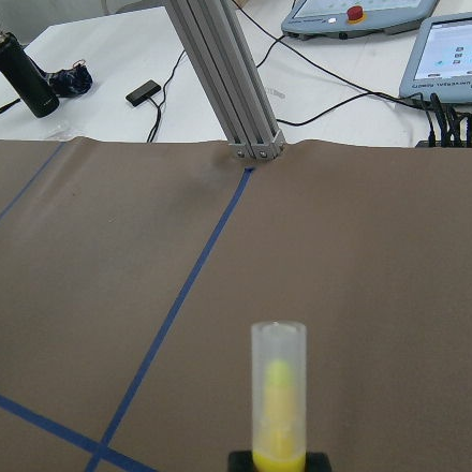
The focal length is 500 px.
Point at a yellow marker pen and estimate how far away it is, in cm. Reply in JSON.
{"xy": [277, 340], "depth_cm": 15.4}
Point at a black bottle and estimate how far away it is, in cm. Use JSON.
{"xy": [3, 48], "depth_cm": 109.9}
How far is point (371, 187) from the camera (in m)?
0.533
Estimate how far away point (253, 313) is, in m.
0.480
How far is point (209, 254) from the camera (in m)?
0.554
